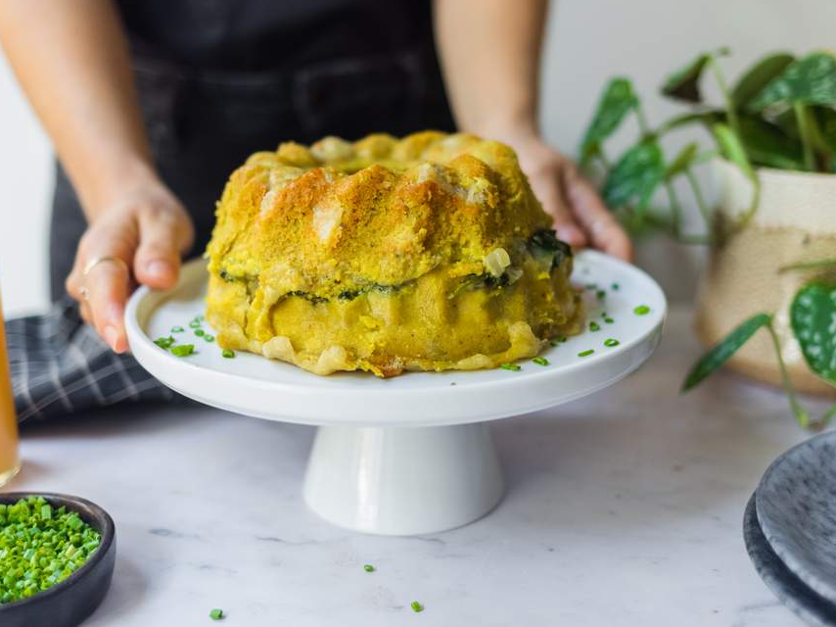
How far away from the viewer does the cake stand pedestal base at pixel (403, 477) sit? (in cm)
81.2
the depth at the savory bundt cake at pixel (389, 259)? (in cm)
78.2
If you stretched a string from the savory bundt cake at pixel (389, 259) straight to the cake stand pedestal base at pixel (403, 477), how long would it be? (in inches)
4.9
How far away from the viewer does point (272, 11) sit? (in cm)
112.3
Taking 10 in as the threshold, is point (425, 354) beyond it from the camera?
yes
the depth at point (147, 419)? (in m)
0.955
